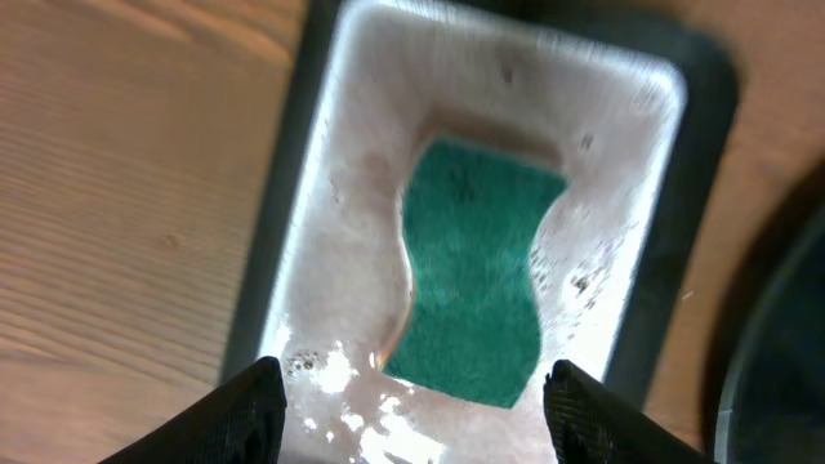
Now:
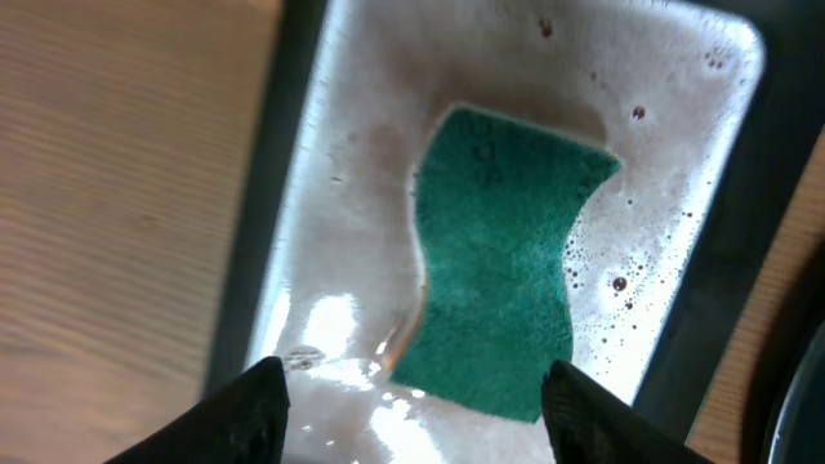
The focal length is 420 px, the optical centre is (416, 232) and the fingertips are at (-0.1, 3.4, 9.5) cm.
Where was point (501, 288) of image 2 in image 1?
[477, 288]
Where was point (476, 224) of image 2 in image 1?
[454, 235]
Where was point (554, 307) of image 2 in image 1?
[524, 304]
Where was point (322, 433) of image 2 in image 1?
[323, 427]
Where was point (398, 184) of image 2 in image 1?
[389, 203]
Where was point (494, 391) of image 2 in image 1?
[474, 379]
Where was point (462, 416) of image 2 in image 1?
[447, 411]
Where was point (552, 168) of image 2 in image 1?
[515, 186]
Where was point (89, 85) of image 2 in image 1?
[125, 126]
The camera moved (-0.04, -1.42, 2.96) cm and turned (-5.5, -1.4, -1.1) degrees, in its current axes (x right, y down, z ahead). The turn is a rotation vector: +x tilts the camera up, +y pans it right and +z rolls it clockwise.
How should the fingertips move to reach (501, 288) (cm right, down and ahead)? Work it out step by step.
Match in image 1: (477, 288)
Lens distortion: small
Without the rotation = (477, 288) rotated by (5.5, 1.4, 1.1) degrees = (486, 249)
Shift in y = 249 - 288 = -39 px
Pixels from centre = 249 - 232 = 17 px
Depth = (focal length · move down - pixels from centre · move ahead) / shift = (420 · (-1.42) - 17 · 2.96) / (-39) = (-596.4 - 50.32) / (-39) = -646.72 / (-39) = 16.6 cm
Right of the camera = (x - centre x) · depth / focal length = (501 - 416) · 16.6 / 420 = 3.4 cm
Down from the camera = (y - centre y) · depth / focal length = (288 - 232) · 16.6 / 420 = 2.2 cm
Offset = (right, down, depth) - fingertips = (3.4, 2.2, 16.6) - (-0.1, 3.4, 9.5) = (3.5, -1.2, 7.1) cm
Between the fingers? no
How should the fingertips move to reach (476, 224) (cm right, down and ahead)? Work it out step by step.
Match in image 1: (454, 235)
Lens distortion: small
Without the rotation = (454, 235) rotated by (5.5, 1.4, 1.1) degrees = (465, 195)
Shift in y = 195 - 224 = -29 px
Pixels from centre = 195 - 232 = -37 px
Depth = (focal length · move down - pixels from centre · move ahead) / shift = (420 · (-1.42) - (-37) · 2.96) / (-29) = (-596.4 - (-109.52)) / (-29) = -486.88 / (-29) = 16.8 cm
Right of the camera = (x - centre x) · depth / focal length = (476 - 416) · 16.8 / 420 = 2.4 cm
Down from the camera = (y - centre y) · depth / focal length = (224 - 232) · 16.8 / 420 = -0.3 cm
Offset = (right, down, depth) - fingertips = (2.4, -0.3, 16.8) - (-0.1, 3.4, 9.5) = (2.5, -3.7, 7.3) cm
Between the fingers? no
